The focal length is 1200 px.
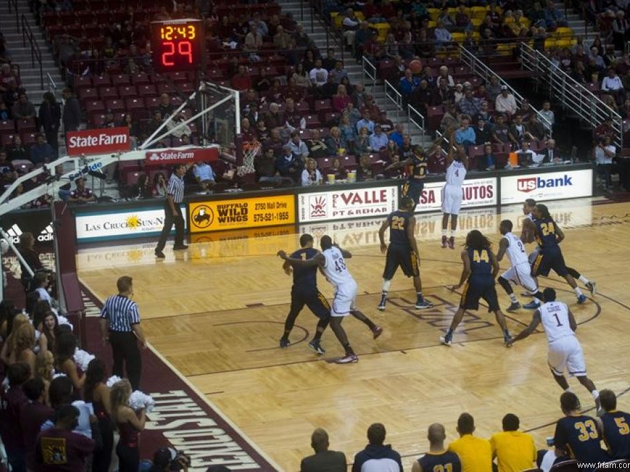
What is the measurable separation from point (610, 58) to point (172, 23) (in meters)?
19.6

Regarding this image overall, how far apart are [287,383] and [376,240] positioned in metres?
9.07

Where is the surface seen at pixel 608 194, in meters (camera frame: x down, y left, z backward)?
(-0.97, -6.93, -28.19)

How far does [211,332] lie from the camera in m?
17.5

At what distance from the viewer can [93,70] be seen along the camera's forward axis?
28712 millimetres

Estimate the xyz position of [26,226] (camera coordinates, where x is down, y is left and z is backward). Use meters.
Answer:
(-0.18, 5.63, -23.37)

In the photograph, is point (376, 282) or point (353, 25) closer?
point (376, 282)

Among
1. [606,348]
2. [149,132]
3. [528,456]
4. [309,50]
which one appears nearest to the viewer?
[528,456]

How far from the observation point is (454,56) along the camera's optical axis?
32.6 metres

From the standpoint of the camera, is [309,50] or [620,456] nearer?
[620,456]

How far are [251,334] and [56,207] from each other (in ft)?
11.6

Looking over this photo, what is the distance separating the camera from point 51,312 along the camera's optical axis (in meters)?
13.0

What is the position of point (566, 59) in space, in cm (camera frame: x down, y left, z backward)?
(-485, -690, -3277)

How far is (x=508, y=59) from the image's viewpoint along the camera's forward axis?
110ft

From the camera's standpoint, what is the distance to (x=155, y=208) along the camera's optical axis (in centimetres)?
2429

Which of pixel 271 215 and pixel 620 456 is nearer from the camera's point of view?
pixel 620 456

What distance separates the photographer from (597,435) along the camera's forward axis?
34.5 feet

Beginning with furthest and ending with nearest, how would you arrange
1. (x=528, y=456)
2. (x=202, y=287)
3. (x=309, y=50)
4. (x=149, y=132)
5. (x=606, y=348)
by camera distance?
(x=309, y=50), (x=149, y=132), (x=202, y=287), (x=606, y=348), (x=528, y=456)

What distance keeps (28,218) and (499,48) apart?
15.4 meters

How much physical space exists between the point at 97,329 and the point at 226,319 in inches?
75.9

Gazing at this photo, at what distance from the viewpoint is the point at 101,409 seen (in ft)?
36.3

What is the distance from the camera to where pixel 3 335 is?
1347cm

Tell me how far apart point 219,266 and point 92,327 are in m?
4.32
